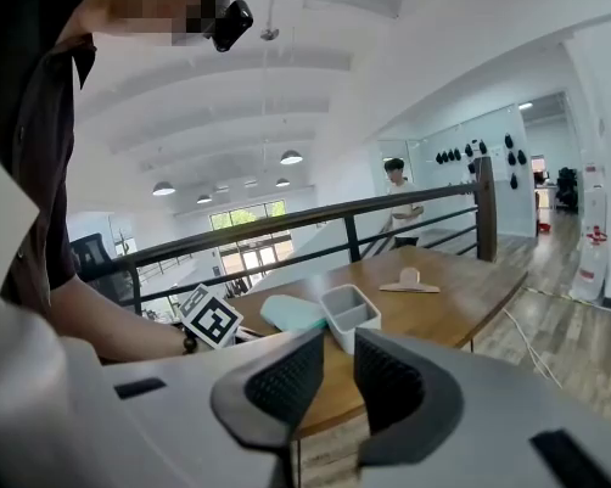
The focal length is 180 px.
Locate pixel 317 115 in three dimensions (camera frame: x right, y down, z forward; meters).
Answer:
(0.198, -3.362, 4.165)

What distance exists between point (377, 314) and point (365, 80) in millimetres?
3655

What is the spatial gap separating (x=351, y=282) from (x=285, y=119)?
191.05 inches

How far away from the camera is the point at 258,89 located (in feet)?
9.98

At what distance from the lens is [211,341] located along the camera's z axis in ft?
0.79

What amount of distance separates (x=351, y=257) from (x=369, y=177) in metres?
3.14

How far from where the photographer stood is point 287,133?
4.85 meters

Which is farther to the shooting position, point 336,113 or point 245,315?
point 336,113

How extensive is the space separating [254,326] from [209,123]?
185.66 inches

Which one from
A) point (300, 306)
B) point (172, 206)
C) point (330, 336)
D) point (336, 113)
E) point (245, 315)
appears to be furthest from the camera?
point (172, 206)

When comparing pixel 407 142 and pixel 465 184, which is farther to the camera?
pixel 407 142

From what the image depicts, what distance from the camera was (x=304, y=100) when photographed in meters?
3.63

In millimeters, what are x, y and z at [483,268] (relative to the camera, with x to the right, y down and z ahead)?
(569, 87, 422)

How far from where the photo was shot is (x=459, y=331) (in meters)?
0.26

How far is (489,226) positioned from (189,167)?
7.01 m

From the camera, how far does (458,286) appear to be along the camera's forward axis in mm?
396

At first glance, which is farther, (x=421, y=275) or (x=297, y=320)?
(x=421, y=275)

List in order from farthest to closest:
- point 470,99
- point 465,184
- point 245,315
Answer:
point 470,99 → point 465,184 → point 245,315

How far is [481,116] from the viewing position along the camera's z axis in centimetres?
195.1

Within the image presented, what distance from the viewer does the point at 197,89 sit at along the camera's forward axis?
260.1cm

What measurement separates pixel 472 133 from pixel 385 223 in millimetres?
2652

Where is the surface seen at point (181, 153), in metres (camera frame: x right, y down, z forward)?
(-3.512, -2.417, 4.418)

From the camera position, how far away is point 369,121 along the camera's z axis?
2.65m
